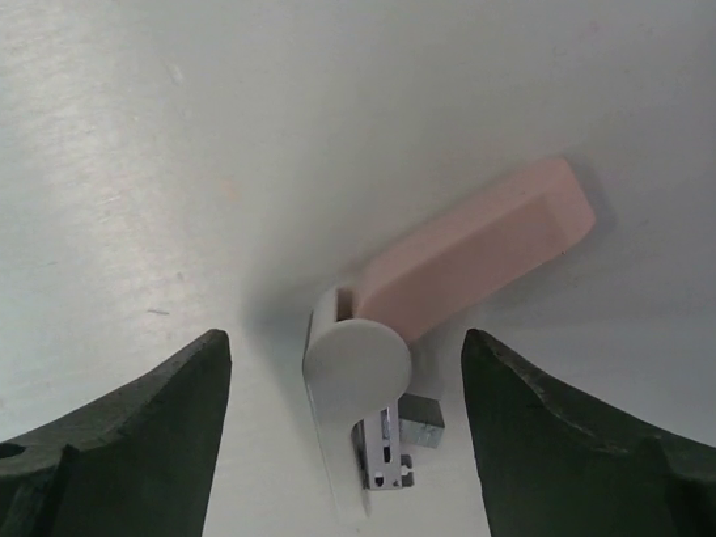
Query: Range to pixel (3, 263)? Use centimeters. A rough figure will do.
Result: 15
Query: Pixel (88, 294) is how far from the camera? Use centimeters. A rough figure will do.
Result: 16
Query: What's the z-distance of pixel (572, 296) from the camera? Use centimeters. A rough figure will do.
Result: 15
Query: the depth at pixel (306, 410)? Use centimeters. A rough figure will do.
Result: 17
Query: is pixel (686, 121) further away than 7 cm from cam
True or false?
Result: True.
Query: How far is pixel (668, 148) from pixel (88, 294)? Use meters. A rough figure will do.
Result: 0.16
